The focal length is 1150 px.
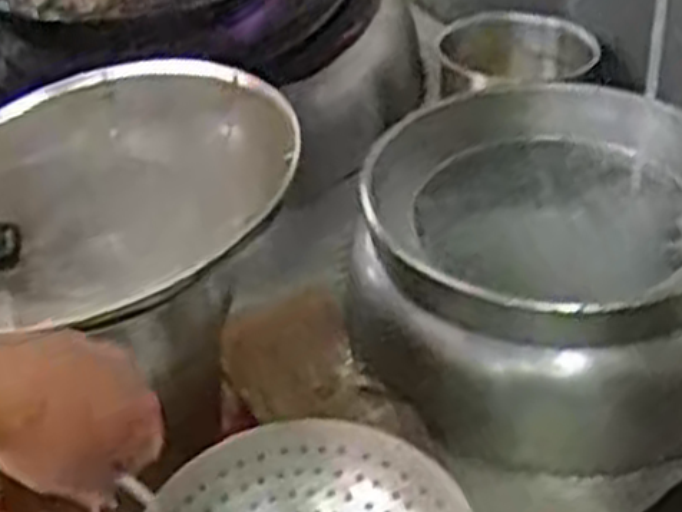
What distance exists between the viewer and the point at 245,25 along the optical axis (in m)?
1.18

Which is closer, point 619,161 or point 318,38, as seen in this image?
point 619,161

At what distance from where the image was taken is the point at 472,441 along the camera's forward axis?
0.94 metres

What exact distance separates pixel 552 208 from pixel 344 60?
1.196ft

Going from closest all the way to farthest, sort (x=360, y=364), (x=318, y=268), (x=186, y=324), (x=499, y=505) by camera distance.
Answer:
(x=186, y=324) < (x=499, y=505) < (x=360, y=364) < (x=318, y=268)

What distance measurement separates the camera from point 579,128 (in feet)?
3.43

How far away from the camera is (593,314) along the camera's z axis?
2.769 ft

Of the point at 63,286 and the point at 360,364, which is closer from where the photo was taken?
the point at 63,286

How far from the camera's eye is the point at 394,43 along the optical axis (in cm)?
127.5

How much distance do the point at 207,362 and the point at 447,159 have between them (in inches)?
12.80

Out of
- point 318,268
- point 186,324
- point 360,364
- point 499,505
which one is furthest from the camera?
point 318,268

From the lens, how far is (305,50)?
1223mm

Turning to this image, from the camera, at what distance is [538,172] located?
3.386ft

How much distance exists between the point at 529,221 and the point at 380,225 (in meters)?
0.12

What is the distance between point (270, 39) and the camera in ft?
3.96

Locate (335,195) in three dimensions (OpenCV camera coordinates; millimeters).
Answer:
(-5, -62, 1184)

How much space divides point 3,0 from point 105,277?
1.734 ft

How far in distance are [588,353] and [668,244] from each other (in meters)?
0.13

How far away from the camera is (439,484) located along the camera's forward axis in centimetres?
79.0

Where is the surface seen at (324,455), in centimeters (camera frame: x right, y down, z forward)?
(-1.2, 14.0, 81.1)

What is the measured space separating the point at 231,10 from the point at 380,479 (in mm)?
562

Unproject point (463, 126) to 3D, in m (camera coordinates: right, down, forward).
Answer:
(0.112, -0.118, 1.049)

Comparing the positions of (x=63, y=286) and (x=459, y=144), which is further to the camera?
(x=459, y=144)
